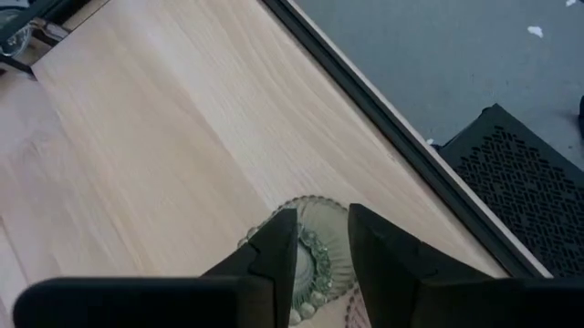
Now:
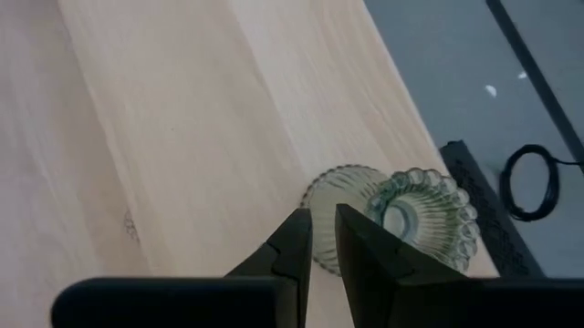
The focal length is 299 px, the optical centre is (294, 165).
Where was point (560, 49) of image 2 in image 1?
out of view
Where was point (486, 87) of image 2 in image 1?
[528, 29]
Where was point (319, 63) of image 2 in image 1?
[262, 106]
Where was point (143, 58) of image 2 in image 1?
[125, 149]
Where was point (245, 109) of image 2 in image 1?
[209, 168]
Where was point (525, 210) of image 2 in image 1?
out of view
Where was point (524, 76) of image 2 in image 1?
[573, 2]
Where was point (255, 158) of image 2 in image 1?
[226, 208]
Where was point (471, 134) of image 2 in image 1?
[524, 86]
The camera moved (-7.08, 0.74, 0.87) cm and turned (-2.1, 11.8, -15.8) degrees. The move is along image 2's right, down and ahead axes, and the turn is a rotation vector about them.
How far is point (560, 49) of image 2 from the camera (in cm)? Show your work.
Same point in image 1: out of view, so can't triangulate
Estimated depth ≈ 133.1 cm
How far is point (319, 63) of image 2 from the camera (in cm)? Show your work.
Same point in image 1: (262, 106)
Lens distortion: small
With the camera's turn undone = (262, 106) rotated by (2.1, -11.8, 15.8) degrees = (218, 77)
Disparity in x = 218 − 319 = -101 px
Pixels from centre = 218 − 294 = -76 px
Depth = (focal length × move right − pixels from centre × move ahead) ÷ disparity = (299 × (-7.08) − (-76) × 0.87) ÷ (-101) = (-2116.92 − (-66.12)) ÷ (-101) = -2050.8 ÷ (-101) = 20.3 cm
